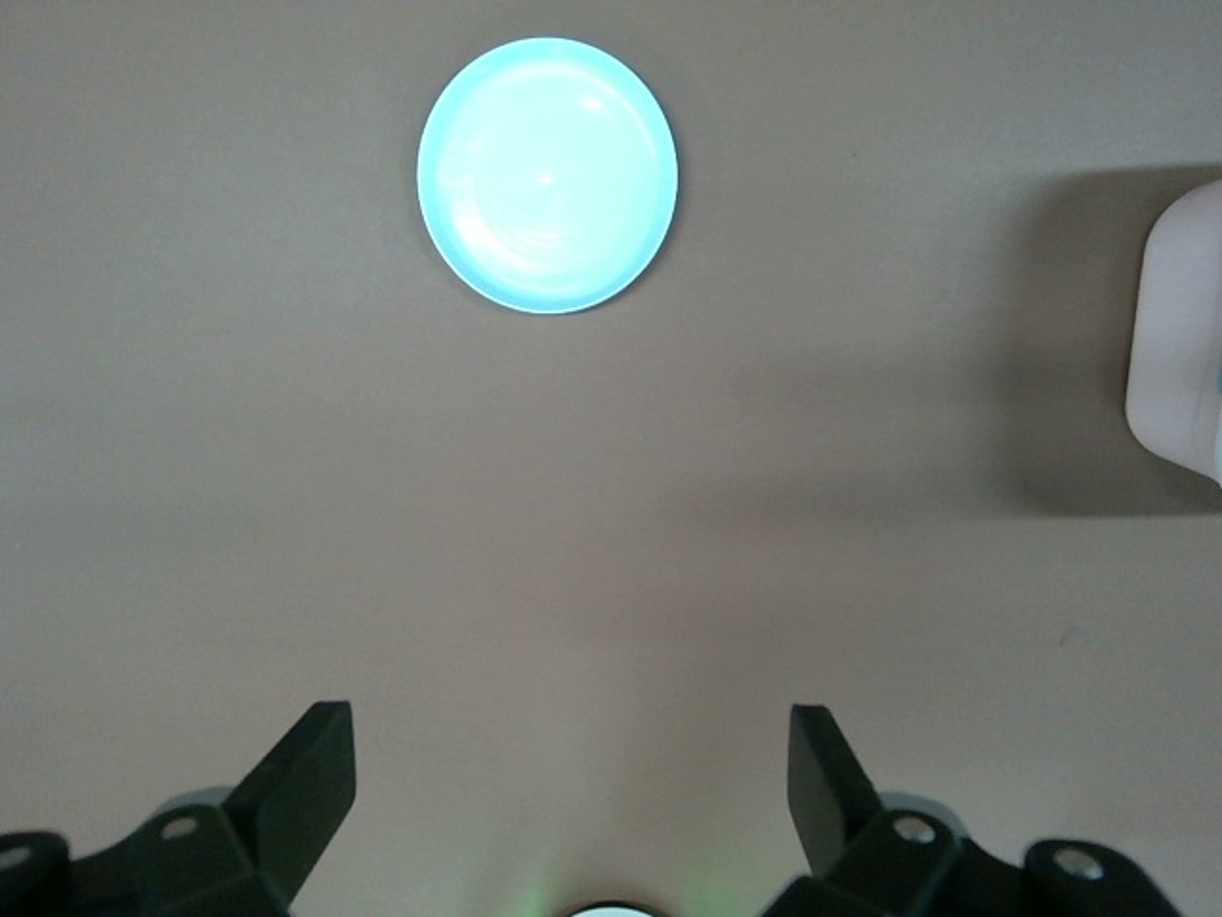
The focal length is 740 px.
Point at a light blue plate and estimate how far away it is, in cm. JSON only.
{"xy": [548, 163], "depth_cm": 53.0}
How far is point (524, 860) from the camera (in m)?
0.671
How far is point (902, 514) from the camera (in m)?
0.586
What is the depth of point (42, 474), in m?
0.604
